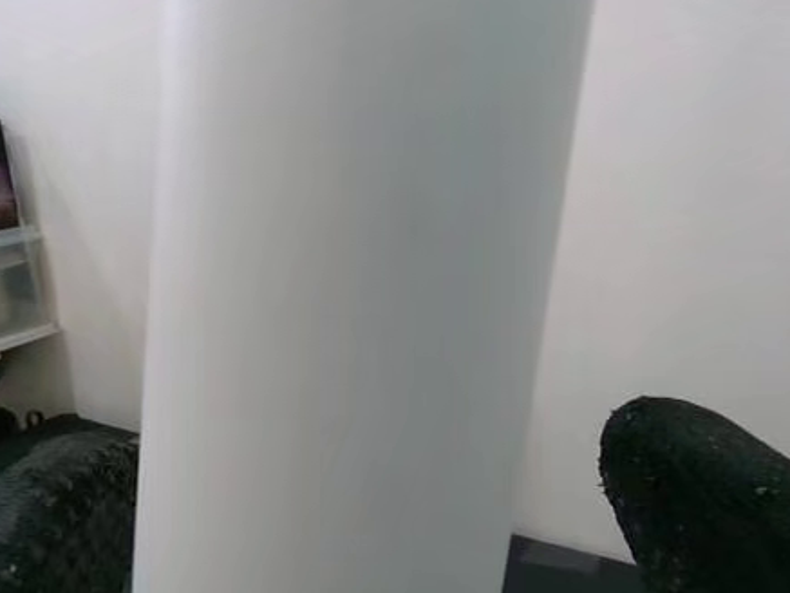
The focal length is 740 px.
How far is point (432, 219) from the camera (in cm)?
6.4
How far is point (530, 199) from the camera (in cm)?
6.9
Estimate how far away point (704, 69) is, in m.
0.49
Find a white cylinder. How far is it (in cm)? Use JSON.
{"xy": [369, 109], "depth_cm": 6.2}
